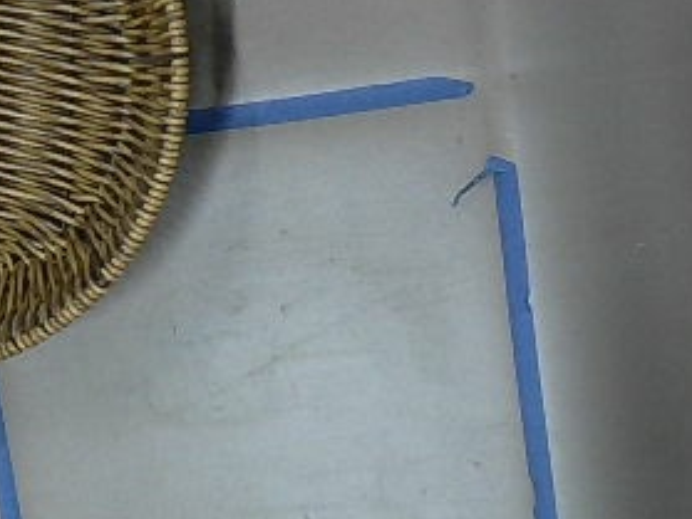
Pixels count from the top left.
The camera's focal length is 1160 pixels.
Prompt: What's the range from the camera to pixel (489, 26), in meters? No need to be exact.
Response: 0.46 meters

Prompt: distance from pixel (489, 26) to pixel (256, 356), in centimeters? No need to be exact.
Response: 17 centimeters

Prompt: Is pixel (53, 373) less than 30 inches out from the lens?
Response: yes

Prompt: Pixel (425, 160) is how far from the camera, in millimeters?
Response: 476 millimeters

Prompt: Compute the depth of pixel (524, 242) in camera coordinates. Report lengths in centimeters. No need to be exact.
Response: 48 centimeters

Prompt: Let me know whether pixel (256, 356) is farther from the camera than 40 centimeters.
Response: yes

